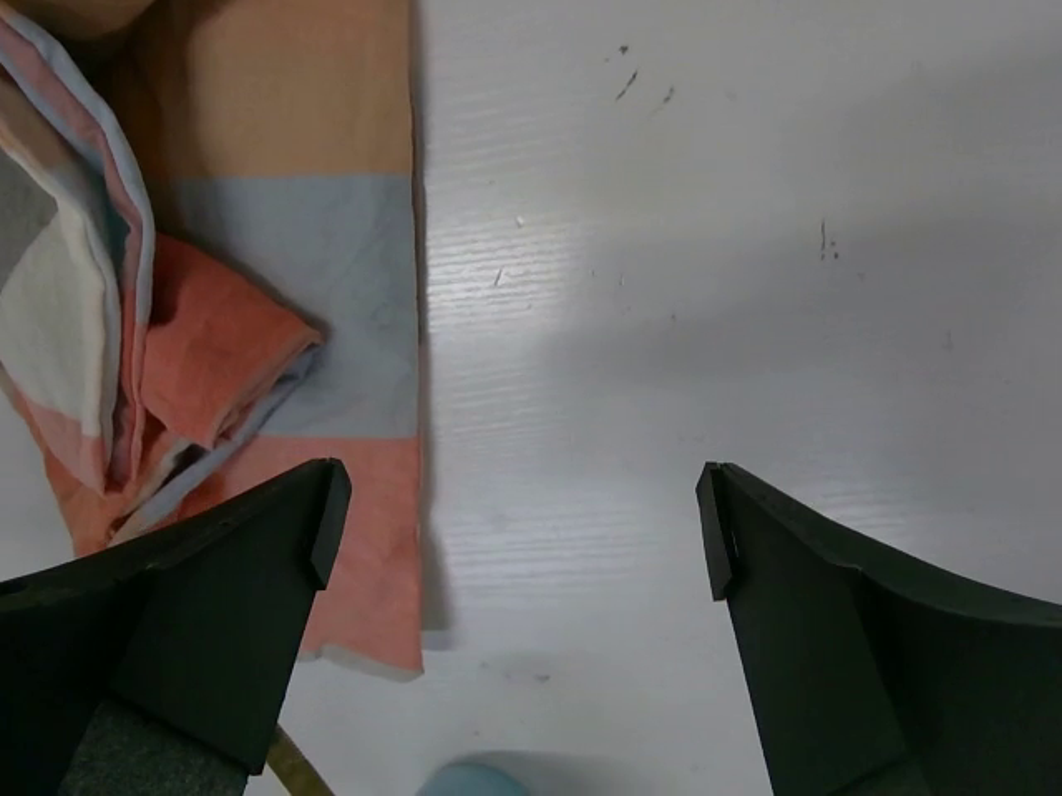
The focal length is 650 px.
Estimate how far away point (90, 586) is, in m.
0.076
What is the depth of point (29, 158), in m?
0.209
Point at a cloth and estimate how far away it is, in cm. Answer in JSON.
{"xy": [244, 125], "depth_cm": 23.8}
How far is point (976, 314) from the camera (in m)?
0.217
